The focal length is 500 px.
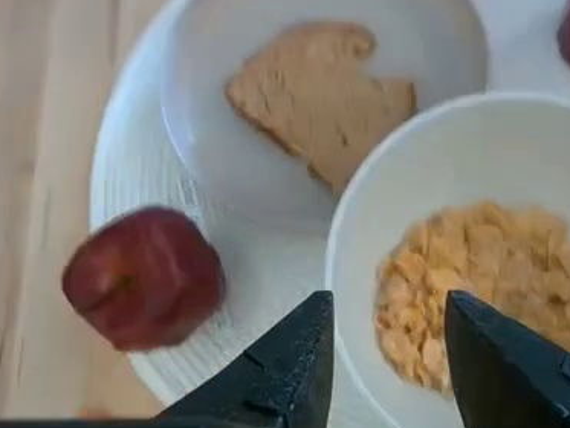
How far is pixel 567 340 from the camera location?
212mm

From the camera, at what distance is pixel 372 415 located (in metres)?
0.241

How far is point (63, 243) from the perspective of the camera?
30.5 cm

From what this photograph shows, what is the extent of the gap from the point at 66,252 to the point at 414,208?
0.653 ft

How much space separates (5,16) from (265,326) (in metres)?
0.272

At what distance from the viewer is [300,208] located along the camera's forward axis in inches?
10.98

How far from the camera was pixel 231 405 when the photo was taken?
2.42 inches

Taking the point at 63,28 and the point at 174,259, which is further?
the point at 63,28

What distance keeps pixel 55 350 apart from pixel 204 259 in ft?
0.411

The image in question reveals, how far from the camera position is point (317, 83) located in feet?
0.935

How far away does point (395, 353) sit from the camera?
0.224 m

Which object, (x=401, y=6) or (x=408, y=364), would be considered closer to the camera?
(x=408, y=364)

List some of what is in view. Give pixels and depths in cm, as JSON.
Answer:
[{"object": "toast slice", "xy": [318, 90], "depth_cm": 28.3}, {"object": "dark-red fruit", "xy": [142, 278], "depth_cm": 21.1}, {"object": "smaller plate", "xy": [211, 52], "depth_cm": 31.3}]

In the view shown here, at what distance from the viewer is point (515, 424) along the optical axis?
67 millimetres

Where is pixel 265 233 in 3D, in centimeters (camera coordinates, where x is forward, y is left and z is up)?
(28.0, 1.0, -1.1)

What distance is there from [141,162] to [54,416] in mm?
146

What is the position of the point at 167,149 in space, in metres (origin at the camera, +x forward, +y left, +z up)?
(0.306, 0.067, 0.038)

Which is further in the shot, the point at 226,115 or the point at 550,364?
the point at 226,115
